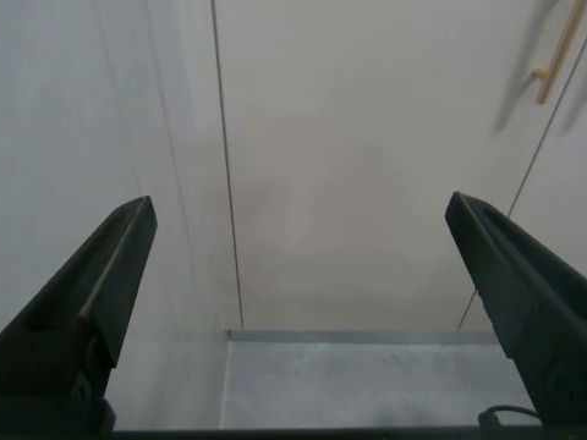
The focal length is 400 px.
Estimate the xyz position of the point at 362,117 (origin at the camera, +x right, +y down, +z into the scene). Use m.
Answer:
(0.079, -0.119, 0.468)

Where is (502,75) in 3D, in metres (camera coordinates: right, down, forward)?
(0.229, -0.160, 0.449)

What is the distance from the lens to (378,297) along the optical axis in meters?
0.675

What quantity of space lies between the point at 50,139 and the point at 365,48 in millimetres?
340

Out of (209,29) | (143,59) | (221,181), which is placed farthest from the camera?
(221,181)

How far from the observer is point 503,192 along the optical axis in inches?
21.62

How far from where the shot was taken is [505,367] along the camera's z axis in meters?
0.793

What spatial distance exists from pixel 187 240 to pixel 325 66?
0.784 feet

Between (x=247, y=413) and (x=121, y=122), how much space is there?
628mm

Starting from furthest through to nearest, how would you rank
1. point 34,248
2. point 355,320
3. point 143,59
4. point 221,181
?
point 355,320
point 221,181
point 143,59
point 34,248

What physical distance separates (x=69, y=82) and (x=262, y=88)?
0.275 m

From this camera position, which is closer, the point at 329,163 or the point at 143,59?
the point at 143,59

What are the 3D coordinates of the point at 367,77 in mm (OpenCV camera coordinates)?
(80, -156, 440)

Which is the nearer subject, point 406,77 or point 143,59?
point 143,59

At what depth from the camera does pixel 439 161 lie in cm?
51.4

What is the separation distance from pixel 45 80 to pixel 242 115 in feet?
0.978

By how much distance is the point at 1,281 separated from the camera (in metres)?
0.147

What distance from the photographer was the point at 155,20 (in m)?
0.310

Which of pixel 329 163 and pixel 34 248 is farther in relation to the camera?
pixel 329 163

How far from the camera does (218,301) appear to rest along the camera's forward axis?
0.646m

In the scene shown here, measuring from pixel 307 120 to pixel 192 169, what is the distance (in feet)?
0.471

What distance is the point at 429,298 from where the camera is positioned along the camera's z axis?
26.95 inches

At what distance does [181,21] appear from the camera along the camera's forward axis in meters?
0.386
